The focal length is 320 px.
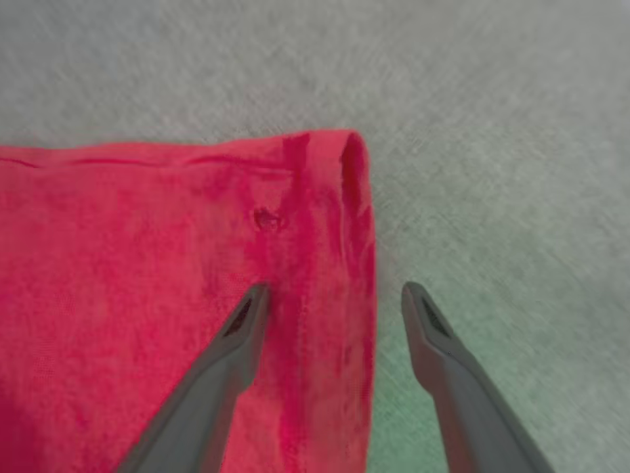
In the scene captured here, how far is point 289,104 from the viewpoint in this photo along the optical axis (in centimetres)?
12.6

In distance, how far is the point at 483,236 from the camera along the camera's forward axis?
5.05 inches

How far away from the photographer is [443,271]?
0.127 metres

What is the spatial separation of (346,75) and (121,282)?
0.377 ft

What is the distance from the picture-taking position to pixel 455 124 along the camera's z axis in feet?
0.423

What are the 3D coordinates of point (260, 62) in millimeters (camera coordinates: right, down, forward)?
(-21, -68, 126)

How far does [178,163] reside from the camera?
122mm

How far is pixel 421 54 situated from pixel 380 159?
4.7 cm

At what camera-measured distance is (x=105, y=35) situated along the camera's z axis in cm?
12.5

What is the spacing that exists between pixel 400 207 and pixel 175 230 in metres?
0.085

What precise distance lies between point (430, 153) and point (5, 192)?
161 mm

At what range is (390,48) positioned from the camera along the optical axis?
0.129 metres

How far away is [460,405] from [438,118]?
0.106 meters

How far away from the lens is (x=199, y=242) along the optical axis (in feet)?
0.384

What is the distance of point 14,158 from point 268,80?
0.327 feet

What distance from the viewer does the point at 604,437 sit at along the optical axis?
13.2 centimetres

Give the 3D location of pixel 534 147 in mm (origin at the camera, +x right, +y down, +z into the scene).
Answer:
(92, -37, 131)

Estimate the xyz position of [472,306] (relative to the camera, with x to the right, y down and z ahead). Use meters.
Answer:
(0.063, 0.028, 0.127)
